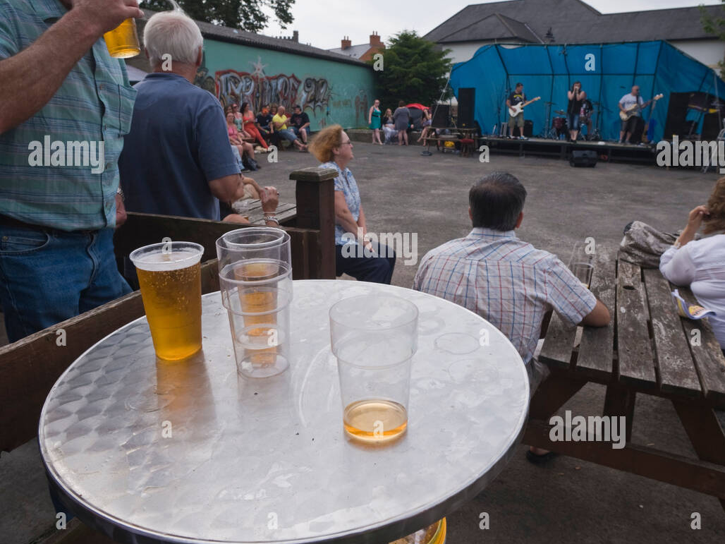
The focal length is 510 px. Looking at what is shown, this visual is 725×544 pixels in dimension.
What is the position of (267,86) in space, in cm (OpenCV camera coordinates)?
(-349, -686, 1897)

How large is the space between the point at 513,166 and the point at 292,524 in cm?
1441

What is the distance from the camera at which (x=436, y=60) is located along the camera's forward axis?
86.6ft

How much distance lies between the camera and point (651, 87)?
15.0m

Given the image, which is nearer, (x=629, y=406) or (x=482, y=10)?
(x=629, y=406)

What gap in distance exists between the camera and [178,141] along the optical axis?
2285mm

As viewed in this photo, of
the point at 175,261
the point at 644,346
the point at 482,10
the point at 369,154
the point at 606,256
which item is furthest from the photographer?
the point at 482,10

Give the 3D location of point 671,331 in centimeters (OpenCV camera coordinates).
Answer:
(138, 27, 221)

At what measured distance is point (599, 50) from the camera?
602 inches

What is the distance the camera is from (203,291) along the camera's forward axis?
5.74ft

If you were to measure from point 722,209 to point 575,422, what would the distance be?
137cm

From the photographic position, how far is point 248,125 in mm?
14743

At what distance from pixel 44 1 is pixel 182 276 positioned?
43.8 inches

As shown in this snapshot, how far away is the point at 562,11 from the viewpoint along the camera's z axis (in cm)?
3844

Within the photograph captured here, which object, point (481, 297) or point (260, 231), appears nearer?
point (260, 231)

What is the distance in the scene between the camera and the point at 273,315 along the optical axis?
114 centimetres

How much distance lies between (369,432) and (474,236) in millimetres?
1523

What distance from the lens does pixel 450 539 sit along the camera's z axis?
208 centimetres

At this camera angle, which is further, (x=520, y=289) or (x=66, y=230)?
(x=520, y=289)

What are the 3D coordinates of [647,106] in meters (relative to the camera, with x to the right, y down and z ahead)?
(8.71, -5.04, 15.26)

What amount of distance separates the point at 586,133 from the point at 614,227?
11240mm

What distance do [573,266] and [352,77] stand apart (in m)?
22.9

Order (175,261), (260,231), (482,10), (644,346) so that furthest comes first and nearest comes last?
(482,10)
(644,346)
(260,231)
(175,261)
